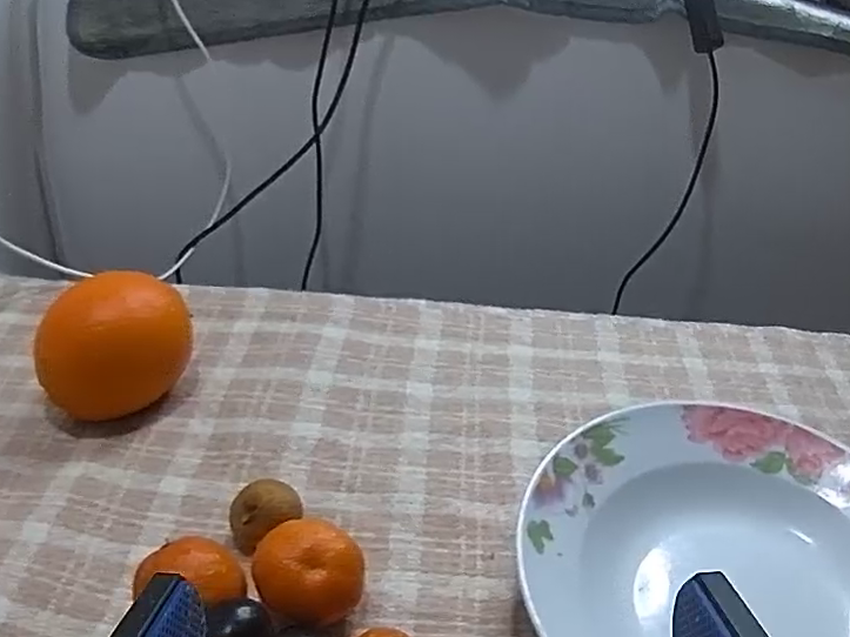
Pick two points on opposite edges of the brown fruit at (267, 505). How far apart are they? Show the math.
Physical size ≈ 2.8 cm
Edge pixels: (231, 531), (292, 488)
Size in the image = sqrt((292 - 231)^2 + (531 - 488)^2) = 75 px
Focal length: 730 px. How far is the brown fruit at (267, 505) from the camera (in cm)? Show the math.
Depth = focal length * physical size / size in the image = 730 * 2.8 / 75 = 27.3 cm
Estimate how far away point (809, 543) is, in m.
0.268
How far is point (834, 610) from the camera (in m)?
0.243
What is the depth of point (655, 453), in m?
0.288
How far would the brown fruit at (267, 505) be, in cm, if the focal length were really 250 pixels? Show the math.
Depth = focal length * physical size / size in the image = 250 * 2.8 / 75 = 9.3 cm
